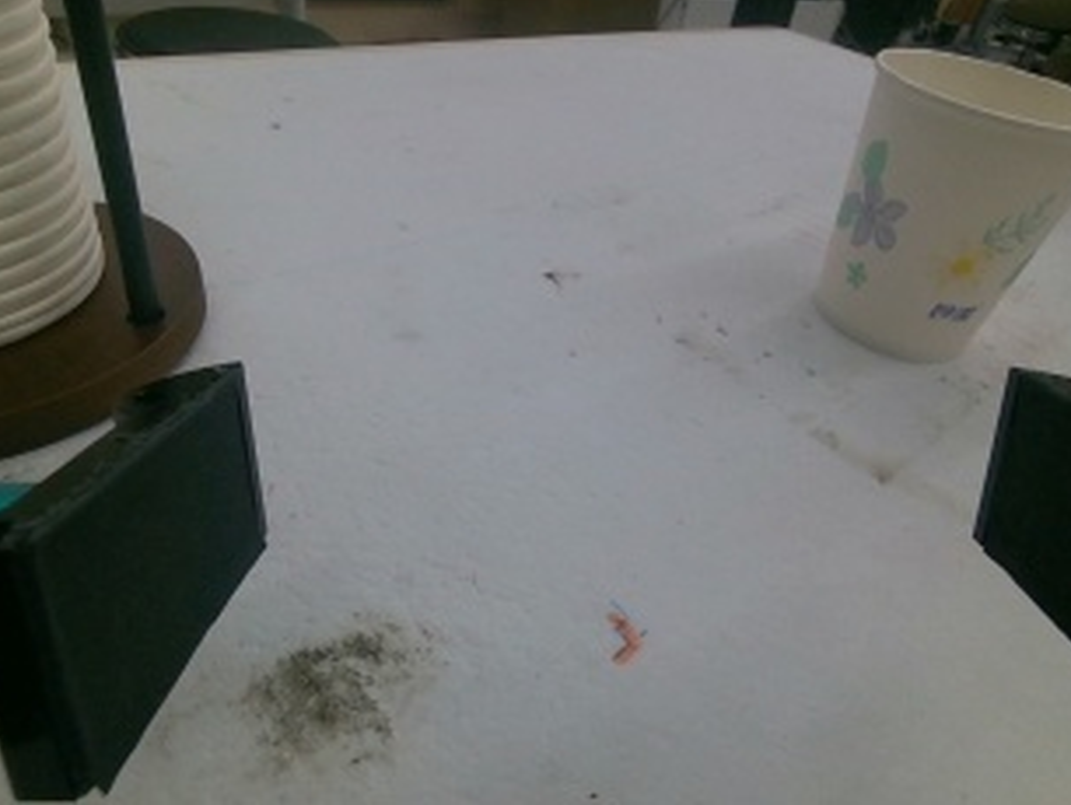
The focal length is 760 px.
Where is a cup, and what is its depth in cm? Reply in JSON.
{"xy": [964, 204], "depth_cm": 20.8}
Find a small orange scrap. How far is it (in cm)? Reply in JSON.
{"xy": [624, 631], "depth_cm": 14.5}
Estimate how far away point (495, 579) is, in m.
0.15
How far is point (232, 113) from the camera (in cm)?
32.3
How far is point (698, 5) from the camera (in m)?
2.11
